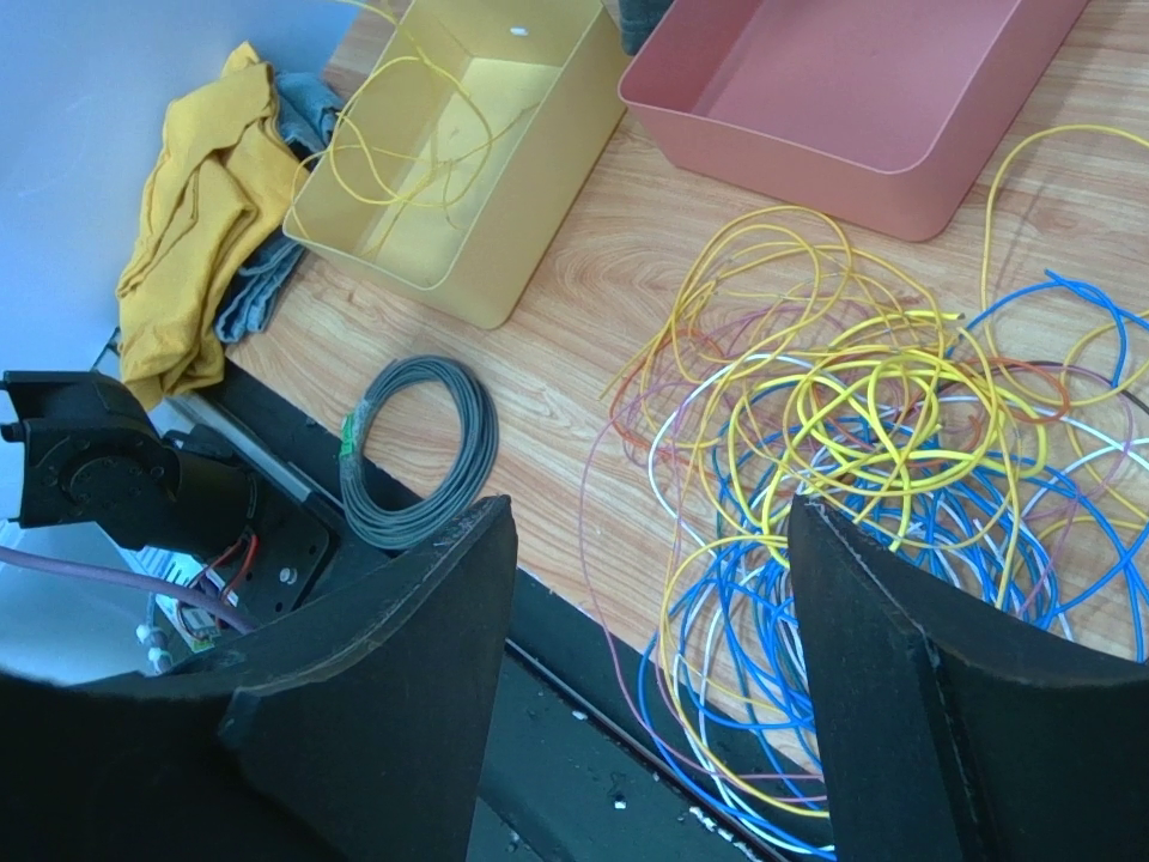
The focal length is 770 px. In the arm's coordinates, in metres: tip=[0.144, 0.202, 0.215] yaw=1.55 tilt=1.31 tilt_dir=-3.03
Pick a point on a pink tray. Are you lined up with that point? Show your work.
Pink tray: at (838, 103)
Where the gripper would land if lowered straight down: (873, 644)
Gap right in the image ~ 0.014 m, ignoring height (the point only appears left of the landing spot because of the viewpoint)
Gap up in the image ~ 0.283 m
Image right, in the arm's axes = (cos(yaw), sin(yaw)) = (cos(1.55), sin(1.55)) = (0.021, 1.000)
Image up, in the arm's axes = (-sin(yaw), cos(yaw)) = (-1.000, 0.021)
Move = gap right * image right + gap up * image up = 0.014 * (0.021, 1.000) + 0.283 * (-1.000, 0.021) = (-0.283, 0.020) m
New position = tip + move = (0.144, 0.202) + (-0.283, 0.020) = (-0.139, 0.222) m
Distance to move = sqrt((-0.283)**2 + 0.020**2) = 0.284 m
Lined up (within 0.02 m)? 0.284 >= 0.02, so no
